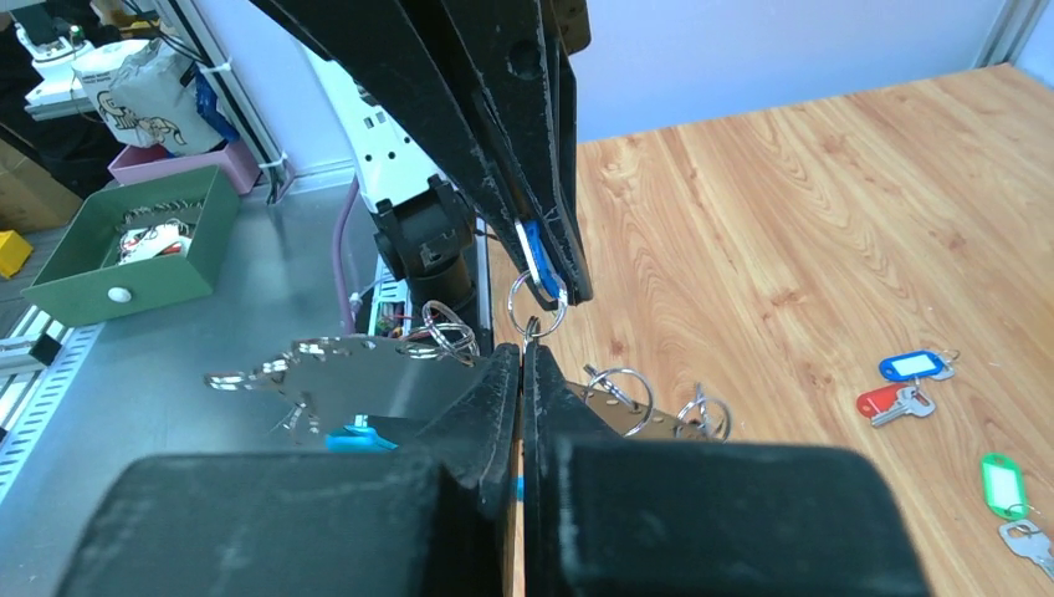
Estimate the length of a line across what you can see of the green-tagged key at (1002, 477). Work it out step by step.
True size ≈ 4.6 cm
Opposite edges: (998, 454), (1010, 519)
Apparent size = sqrt((1010 - 998)^2 + (519 - 454)^2) = 66 px
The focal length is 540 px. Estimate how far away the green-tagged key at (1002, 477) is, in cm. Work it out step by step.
Distance from the camera = focal length * true size / apparent size = 540 * 4.6 / 66 = 37.6 cm
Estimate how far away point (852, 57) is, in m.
0.720
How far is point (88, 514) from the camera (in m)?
0.465
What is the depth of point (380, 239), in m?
0.463
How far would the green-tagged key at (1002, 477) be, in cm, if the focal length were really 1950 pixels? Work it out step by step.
Distance from the camera = focal length * true size / apparent size = 1950 * 4.6 / 66 = 135.9 cm
